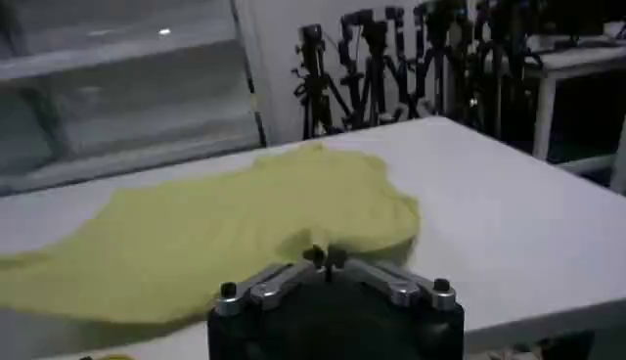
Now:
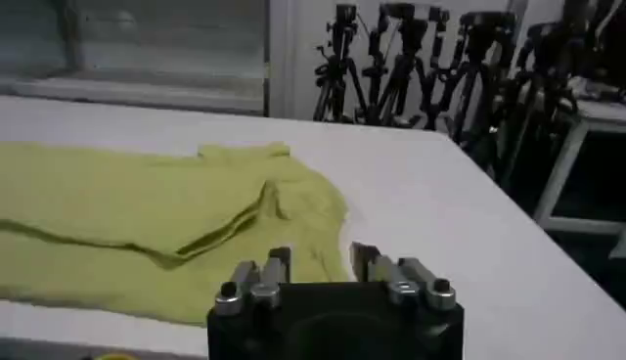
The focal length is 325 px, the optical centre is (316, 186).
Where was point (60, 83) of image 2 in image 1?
[54, 170]
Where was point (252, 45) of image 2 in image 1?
[227, 85]
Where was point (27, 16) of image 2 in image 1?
[7, 115]
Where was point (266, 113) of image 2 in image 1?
[264, 144]
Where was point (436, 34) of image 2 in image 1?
[396, 31]
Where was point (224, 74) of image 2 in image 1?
[207, 120]
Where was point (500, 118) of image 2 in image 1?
[472, 91]
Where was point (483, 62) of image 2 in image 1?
[446, 44]
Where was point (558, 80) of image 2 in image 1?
[519, 42]
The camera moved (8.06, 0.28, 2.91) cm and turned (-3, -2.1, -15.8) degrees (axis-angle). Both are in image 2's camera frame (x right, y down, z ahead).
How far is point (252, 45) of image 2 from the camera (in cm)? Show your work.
Same point in image 1: (227, 85)
Lens distortion: small
Corrected for the turn = (227, 85) rotated by (3, 2.1, 15.8) degrees = (271, 48)
Shift in x = 271 - 252 = 19 px
Pixels from centre = 271 - 316 = -45 px
Depth = (focal length * move right - pixels from centre * move ahead) / shift = (325 * 8.06 - (-45) * 2.91) / 19 = (2619.5 - (-130.95)) / 19 = 2750.45 / 19 = 144.8 cm
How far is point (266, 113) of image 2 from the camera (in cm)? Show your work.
Same point in image 1: (264, 144)
Lens distortion: small
Corrected for the turn = (264, 144) rotated by (3, 2.1, 15.8) degrees = (291, 116)
Shift in x = 291 - 266 = 25 px
Pixels from centre = 291 - 316 = -25 px
Depth = (focal length * move right - pixels from centre * move ahead) / shift = (325 * 8.06 - (-25) * 2.91) / 25 = (2619.5 - (-72.75)) / 25 = 2692.25 / 25 = 107.7 cm
